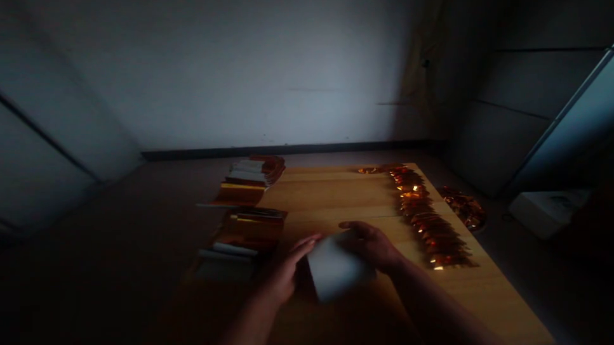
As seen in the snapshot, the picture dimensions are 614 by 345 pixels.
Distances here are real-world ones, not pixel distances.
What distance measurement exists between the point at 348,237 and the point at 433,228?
8.57 inches

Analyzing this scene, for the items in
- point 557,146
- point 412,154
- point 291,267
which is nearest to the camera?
point 291,267

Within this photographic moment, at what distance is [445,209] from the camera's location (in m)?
0.494

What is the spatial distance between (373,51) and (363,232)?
150.4 cm

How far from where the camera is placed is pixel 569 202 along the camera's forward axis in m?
0.726

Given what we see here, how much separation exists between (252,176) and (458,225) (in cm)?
57.9

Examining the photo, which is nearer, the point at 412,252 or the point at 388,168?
the point at 412,252

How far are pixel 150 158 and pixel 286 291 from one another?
2114 millimetres

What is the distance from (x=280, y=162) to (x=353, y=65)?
1.181 metres

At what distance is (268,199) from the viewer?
639 millimetres

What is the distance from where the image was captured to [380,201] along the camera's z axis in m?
0.548

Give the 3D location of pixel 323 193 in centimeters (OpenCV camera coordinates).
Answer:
(5.0, 8.4, 61.8)

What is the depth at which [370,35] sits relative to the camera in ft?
3.623

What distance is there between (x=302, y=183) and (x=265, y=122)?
1239 mm

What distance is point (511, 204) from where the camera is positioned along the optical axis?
3.019 ft

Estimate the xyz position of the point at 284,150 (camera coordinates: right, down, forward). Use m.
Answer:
(-0.202, -0.271, 1.955)

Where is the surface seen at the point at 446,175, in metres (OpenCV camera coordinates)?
(0.972, 0.047, 1.243)

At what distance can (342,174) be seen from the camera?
0.706 metres

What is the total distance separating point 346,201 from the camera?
0.568 metres

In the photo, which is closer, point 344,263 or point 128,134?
point 344,263

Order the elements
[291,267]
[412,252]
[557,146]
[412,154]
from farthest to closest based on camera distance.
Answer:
[412,154]
[557,146]
[412,252]
[291,267]

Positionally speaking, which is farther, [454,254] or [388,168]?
[388,168]

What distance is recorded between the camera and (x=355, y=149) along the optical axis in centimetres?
191.3
